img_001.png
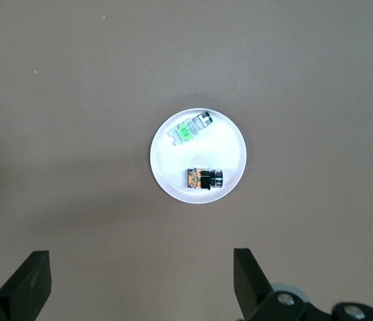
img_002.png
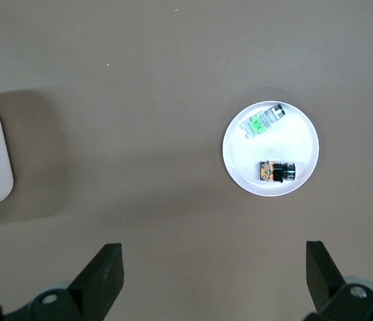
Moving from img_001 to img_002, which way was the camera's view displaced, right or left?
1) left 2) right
1
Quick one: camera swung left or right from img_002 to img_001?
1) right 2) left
1
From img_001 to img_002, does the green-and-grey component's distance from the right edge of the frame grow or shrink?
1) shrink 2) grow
1
